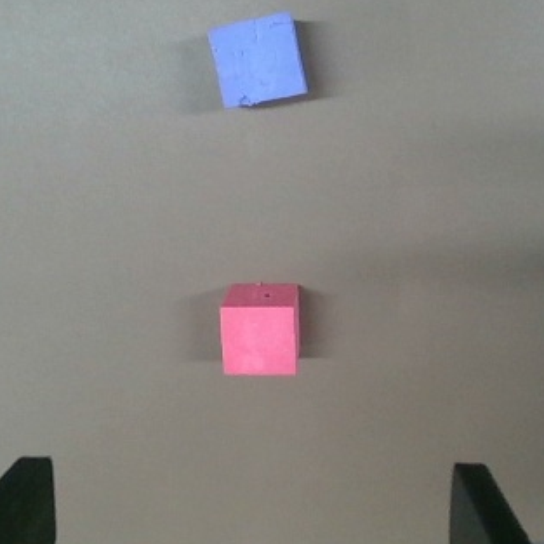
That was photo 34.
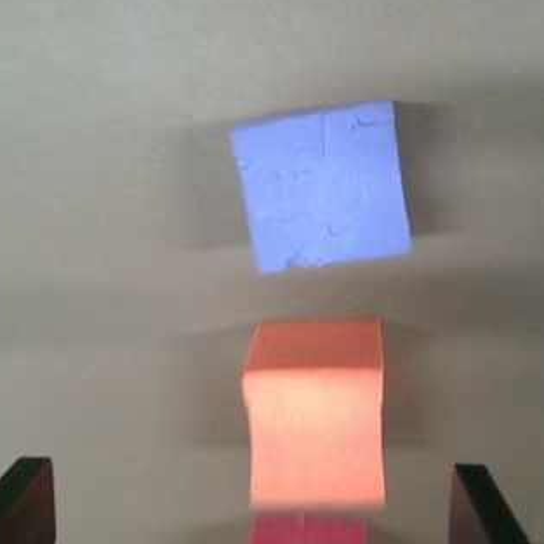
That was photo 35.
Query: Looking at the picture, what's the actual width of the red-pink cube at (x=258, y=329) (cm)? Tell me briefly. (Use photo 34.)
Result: Roughly 6.5 centimeters.
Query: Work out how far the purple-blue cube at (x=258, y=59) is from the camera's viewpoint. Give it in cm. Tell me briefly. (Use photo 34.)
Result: About 49.3 centimeters from the camera.
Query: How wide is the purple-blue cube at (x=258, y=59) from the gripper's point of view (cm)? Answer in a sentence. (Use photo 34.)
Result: That'd be about 6.6 centimeters.
